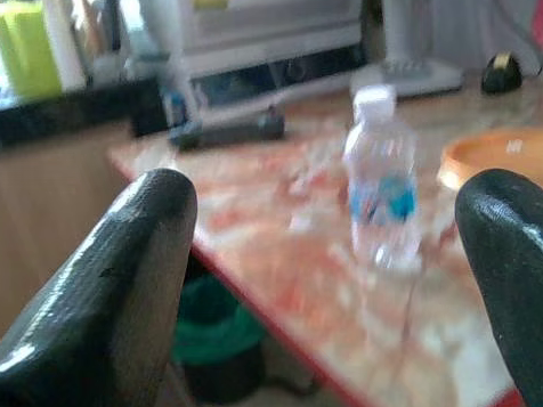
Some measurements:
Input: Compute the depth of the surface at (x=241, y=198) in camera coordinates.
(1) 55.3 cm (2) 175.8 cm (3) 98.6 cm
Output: (1)
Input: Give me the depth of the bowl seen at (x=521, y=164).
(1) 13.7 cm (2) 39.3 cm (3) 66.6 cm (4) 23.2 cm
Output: (2)
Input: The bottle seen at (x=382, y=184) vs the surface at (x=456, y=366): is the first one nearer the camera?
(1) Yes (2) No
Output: (2)
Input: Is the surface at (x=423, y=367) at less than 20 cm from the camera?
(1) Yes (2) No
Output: (2)
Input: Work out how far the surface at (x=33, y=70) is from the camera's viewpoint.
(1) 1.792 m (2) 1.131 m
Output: (2)
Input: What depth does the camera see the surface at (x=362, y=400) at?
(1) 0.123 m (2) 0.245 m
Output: (2)
